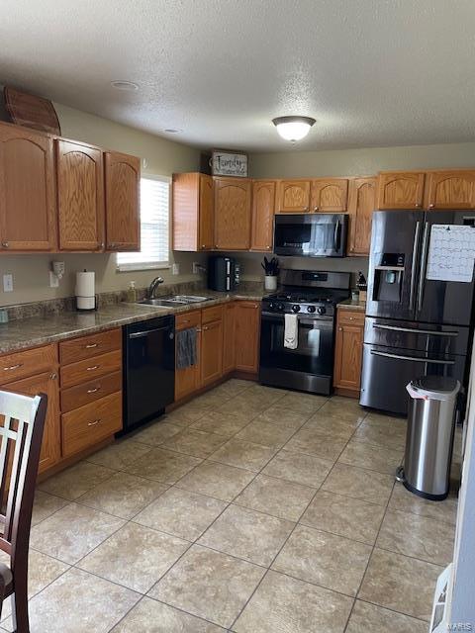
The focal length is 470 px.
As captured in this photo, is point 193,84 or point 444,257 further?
point 444,257

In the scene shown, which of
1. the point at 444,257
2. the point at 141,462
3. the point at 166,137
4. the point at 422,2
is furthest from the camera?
the point at 166,137

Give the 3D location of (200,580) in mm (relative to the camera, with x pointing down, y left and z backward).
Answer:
(1184, 167, -2123)

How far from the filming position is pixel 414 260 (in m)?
3.94

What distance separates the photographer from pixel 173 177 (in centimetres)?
485

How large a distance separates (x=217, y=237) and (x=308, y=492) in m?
3.03

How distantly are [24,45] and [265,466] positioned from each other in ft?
9.32

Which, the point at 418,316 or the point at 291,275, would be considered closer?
the point at 418,316

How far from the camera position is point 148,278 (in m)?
4.64

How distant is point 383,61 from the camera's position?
2512mm

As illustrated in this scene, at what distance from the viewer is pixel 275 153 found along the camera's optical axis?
5.30 m

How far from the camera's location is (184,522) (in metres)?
2.55

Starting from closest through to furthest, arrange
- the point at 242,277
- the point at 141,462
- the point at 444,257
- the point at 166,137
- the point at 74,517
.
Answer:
the point at 74,517 → the point at 141,462 → the point at 444,257 → the point at 166,137 → the point at 242,277

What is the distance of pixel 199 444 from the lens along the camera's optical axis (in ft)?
11.5

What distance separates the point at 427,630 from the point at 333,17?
2.56 m

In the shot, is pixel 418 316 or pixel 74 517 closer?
pixel 74 517

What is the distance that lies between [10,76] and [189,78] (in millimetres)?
1097

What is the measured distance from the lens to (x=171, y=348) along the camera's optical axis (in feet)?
13.0

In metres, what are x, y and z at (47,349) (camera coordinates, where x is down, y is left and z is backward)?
(0.20, 1.12, -2.79)

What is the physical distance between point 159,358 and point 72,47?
222 cm

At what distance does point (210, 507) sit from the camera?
2.70 meters

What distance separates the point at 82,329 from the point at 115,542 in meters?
1.29

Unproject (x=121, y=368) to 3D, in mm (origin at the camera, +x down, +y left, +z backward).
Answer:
(375, 839, -3412)
